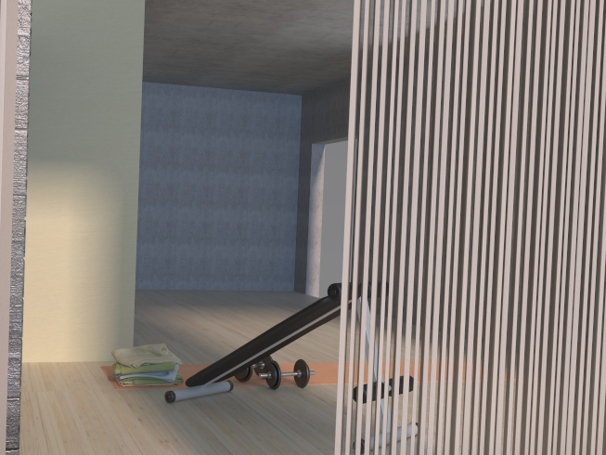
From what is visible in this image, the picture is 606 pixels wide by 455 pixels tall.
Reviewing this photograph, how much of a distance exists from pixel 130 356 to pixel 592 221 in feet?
10.2

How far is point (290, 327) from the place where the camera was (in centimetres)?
408

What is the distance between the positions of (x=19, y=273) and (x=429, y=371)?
3.86m

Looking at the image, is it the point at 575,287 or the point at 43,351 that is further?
the point at 43,351

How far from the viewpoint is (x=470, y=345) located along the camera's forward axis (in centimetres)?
250

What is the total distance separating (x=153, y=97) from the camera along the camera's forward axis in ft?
35.8

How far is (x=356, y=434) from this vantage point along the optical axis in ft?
7.79

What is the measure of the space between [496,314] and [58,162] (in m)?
3.73

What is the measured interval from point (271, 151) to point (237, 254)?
152 cm

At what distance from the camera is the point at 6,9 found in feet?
6.54

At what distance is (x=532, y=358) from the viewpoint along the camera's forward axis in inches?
101

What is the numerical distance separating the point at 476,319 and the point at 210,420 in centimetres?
200

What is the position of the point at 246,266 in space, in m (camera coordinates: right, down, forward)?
(-0.79, 0.55, 11.45)

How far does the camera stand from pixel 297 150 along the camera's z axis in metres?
11.7

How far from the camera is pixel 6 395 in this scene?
6.74 feet

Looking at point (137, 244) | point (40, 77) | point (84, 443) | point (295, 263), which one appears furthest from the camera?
point (295, 263)

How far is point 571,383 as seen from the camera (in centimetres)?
264

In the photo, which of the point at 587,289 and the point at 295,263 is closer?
the point at 587,289

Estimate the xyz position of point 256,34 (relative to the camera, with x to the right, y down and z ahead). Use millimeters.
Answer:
(-445, -1832, 7863)

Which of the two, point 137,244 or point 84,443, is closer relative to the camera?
point 84,443

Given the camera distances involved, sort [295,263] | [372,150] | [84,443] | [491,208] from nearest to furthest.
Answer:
[372,150], [491,208], [84,443], [295,263]

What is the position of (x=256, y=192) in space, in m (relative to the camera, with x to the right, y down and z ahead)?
(-0.65, -0.48, 11.48)

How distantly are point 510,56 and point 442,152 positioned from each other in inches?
14.4
